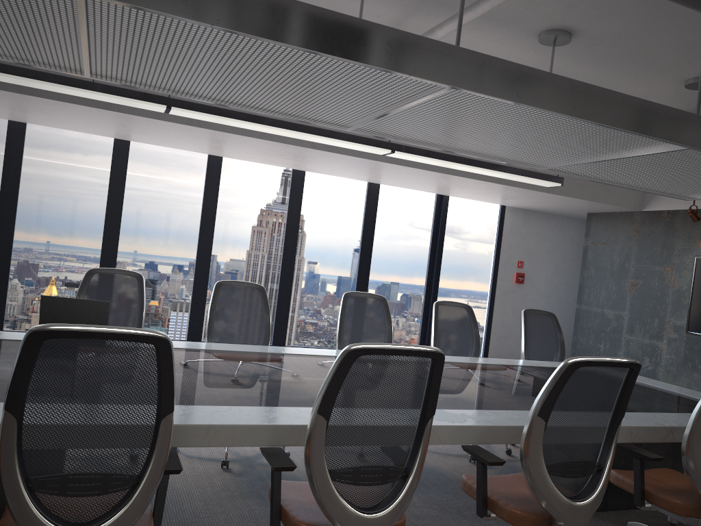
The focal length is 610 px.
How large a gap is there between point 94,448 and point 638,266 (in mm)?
7851

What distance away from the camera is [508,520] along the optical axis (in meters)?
2.56

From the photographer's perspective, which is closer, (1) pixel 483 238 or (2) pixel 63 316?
(2) pixel 63 316

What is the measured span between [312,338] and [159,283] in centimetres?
224

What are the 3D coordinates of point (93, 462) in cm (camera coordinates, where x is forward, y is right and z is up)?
(189, -80, -62)

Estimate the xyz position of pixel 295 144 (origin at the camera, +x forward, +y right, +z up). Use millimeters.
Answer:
(6338, -575, 1240)

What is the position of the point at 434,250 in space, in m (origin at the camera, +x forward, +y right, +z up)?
(9.25, 1.28, 0.19)

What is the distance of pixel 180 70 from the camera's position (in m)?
3.21

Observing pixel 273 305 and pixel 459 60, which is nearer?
pixel 459 60

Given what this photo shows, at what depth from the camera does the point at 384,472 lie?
2198 mm

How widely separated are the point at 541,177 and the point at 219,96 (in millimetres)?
3786

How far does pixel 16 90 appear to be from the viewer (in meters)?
5.35

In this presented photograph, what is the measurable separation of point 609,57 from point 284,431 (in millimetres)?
4307

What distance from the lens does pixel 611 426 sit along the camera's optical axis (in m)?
2.63

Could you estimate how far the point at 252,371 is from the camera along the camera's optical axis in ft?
11.1

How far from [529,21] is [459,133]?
52.0 inches

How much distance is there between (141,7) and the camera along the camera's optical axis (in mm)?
2329

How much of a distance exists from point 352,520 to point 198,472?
1.96 meters

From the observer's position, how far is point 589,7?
4.19 meters

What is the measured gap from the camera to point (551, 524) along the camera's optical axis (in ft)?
8.45

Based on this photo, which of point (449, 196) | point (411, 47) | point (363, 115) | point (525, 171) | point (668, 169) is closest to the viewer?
point (411, 47)

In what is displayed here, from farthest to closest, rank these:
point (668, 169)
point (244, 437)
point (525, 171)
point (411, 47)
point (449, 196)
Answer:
point (449, 196), point (525, 171), point (668, 169), point (411, 47), point (244, 437)

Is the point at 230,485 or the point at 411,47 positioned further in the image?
the point at 230,485
